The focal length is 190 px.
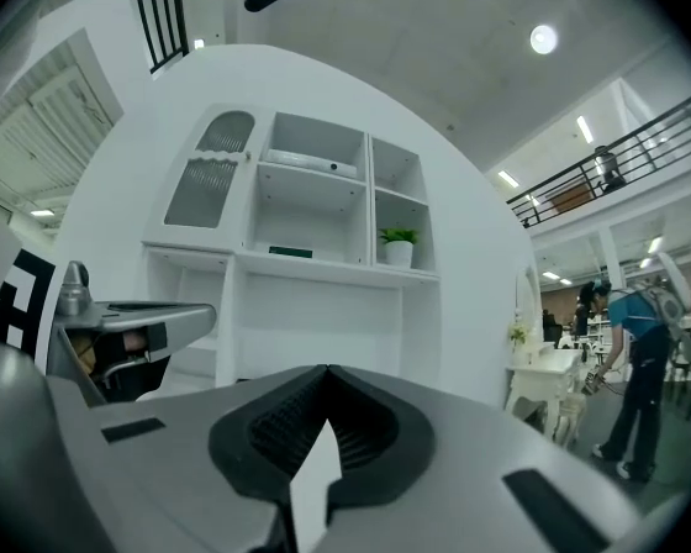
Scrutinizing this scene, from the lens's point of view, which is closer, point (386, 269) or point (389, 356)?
point (386, 269)

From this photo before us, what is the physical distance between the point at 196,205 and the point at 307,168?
1.238 ft

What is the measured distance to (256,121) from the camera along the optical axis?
540mm

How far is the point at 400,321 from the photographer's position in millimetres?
853

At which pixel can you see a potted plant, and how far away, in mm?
(399,247), 647 mm

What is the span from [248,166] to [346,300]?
62.2 centimetres

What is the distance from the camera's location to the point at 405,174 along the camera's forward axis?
89.9 centimetres

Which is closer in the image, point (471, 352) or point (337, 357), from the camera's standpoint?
point (337, 357)

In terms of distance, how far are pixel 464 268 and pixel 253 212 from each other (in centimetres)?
120.1

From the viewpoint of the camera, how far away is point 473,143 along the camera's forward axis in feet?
10.67

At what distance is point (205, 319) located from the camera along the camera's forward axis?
144 millimetres

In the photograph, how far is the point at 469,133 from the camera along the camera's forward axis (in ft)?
10.55

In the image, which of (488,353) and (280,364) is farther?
(488,353)

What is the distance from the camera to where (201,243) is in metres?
0.41

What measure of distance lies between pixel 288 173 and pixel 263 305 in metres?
0.49

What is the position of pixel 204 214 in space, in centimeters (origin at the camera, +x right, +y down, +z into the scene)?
(-39.9, -18.0, 43.1)

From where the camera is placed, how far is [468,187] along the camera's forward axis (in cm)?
136.7

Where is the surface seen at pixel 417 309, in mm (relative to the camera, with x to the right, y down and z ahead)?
(307, 138, 762)
